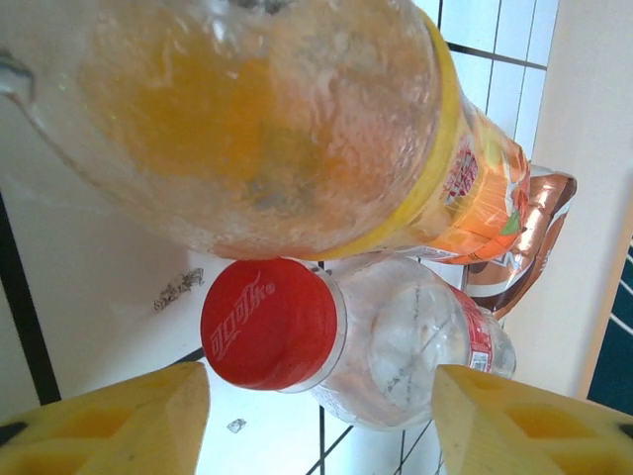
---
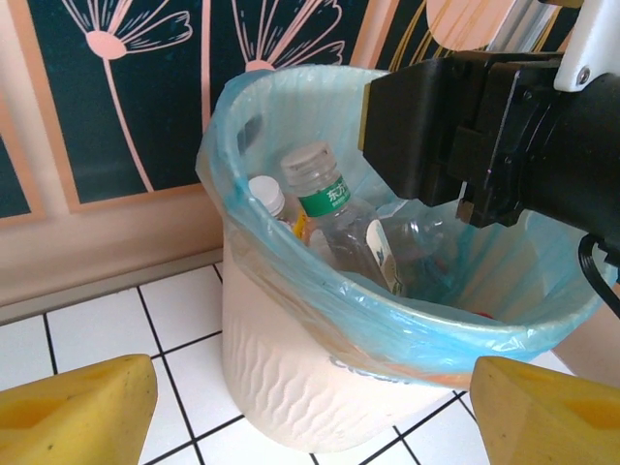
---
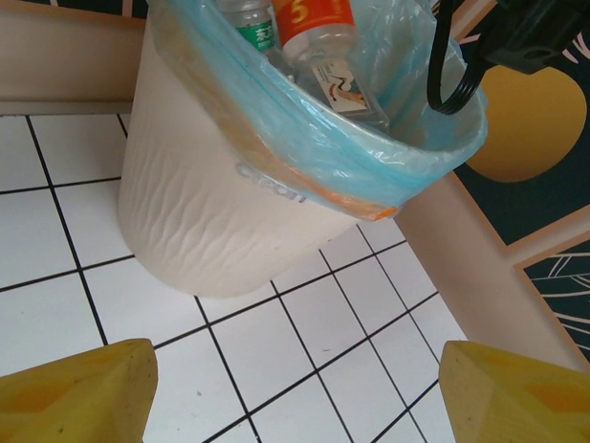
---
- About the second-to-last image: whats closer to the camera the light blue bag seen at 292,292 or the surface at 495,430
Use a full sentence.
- Looking at the light blue bag seen at 292,292 and the surface at 495,430, what sits nearer the lens is the surface at 495,430.
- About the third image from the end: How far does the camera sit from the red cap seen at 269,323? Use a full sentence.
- The camera sees the red cap seen at 269,323 at a depth of 8.2 cm.
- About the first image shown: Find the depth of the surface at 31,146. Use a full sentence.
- Relative to the camera, the surface at 31,146 sits at a depth of 7.5 cm.
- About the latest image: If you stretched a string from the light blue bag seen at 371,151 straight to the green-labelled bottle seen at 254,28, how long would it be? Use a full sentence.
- The distance separating the light blue bag seen at 371,151 and the green-labelled bottle seen at 254,28 is roughly 15.4 cm.
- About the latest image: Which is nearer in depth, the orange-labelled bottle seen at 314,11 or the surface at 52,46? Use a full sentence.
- Between the orange-labelled bottle seen at 314,11 and the surface at 52,46, the one more in the foreground is the orange-labelled bottle seen at 314,11.
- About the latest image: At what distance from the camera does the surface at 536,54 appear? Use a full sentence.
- The distance between the lens and the surface at 536,54 is 15.9 cm.
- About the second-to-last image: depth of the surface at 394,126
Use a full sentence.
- The surface at 394,126 has a depth from the camera of 16.8 cm.
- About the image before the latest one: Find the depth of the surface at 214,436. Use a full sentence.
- The surface at 214,436 has a depth from the camera of 38.3 cm.
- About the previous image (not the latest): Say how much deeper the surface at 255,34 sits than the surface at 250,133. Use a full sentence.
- The camera's distance to the surface at 255,34 is greater than its distance to the surface at 250,133 by 7.3 cm.
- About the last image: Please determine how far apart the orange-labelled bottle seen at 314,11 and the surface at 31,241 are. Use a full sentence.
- The distance separating the orange-labelled bottle seen at 314,11 and the surface at 31,241 is roughly 33.2 cm.
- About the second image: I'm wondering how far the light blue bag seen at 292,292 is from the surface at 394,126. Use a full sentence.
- Going straight from the surface at 394,126 to the light blue bag seen at 292,292 covers 9.1 cm.
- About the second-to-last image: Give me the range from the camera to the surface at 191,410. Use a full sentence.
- The scene depth at the surface at 191,410 is 39.4 cm.
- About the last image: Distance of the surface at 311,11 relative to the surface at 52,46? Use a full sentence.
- Taking depth into account, the surface at 52,46 and the surface at 311,11 are 33.0 cm apart.
